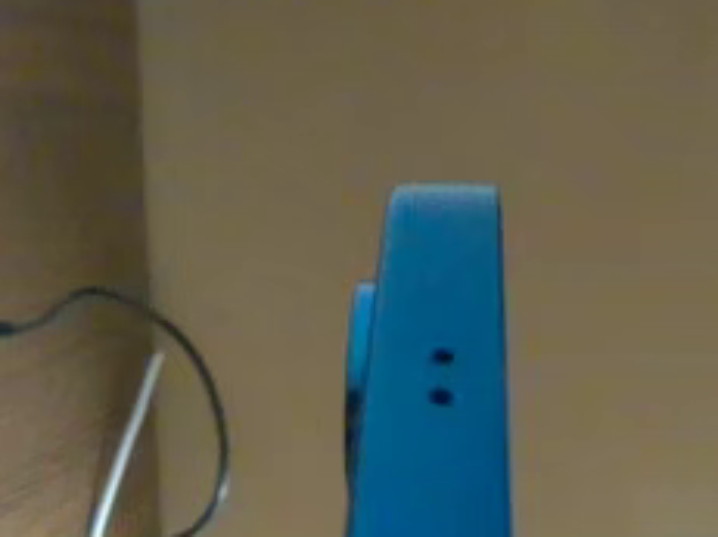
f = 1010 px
From where the picture was taken, point 321,122 is about 0.836 m away.
Along the camera's viewing axis, point 265,178 is 0.853 m out.
Point 122,498 lies at roughly 0.834 m from the camera.
The range from the camera to point 110,408 is 0.821 m.
From the lens, point 340,100 is about 0.831 m away.
Looking through the camera, point 551,488 is about 0.806 m away.
